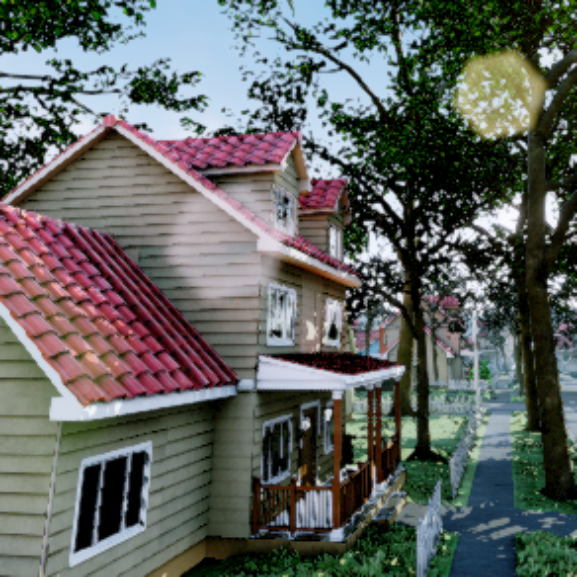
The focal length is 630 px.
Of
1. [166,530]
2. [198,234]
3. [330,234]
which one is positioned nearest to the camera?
[166,530]

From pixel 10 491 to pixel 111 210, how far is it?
7.53 metres

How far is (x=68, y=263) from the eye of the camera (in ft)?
42.1

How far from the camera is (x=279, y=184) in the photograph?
15798mm

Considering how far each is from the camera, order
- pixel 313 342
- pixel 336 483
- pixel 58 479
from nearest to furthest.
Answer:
pixel 58 479
pixel 336 483
pixel 313 342

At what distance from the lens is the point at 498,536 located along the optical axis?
50.0 ft

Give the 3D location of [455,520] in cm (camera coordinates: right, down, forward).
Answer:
(425, 555, 1669)

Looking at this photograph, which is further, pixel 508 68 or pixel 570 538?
pixel 508 68

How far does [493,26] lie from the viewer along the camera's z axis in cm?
1556

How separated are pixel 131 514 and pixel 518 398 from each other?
47.6 m

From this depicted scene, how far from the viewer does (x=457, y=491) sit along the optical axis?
19.9 metres

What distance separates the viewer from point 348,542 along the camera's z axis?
13951mm

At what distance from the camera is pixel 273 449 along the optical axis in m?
15.8

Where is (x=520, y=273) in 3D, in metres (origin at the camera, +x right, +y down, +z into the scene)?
(12.81, -0.88, 33.83)

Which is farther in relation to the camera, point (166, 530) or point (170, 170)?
point (170, 170)

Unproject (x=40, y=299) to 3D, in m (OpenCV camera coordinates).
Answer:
(-3.82, 0.03, 10.95)

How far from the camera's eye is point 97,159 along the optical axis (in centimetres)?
1641

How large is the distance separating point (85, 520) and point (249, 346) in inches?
191

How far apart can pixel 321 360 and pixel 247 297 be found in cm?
274

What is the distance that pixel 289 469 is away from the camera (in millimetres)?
16664

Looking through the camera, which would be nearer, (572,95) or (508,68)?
(508,68)

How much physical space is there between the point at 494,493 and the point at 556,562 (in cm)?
626
